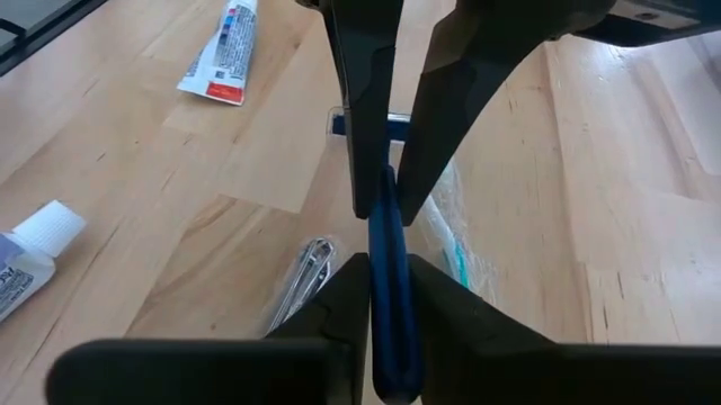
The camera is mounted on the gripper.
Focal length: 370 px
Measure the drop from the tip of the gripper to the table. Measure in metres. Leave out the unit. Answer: 0.053
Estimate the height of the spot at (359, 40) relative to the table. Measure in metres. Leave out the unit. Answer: 0.098
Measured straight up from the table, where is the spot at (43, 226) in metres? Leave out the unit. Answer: 0.020
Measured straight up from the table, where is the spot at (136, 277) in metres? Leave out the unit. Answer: 0.000
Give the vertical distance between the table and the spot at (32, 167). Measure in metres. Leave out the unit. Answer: 0.000
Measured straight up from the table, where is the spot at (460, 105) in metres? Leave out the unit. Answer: 0.086
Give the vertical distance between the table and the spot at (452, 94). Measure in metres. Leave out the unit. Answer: 0.088
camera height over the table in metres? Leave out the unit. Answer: 0.151
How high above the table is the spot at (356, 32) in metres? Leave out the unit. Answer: 0.100
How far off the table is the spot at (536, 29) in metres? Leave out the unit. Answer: 0.106
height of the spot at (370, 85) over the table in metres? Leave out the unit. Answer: 0.089
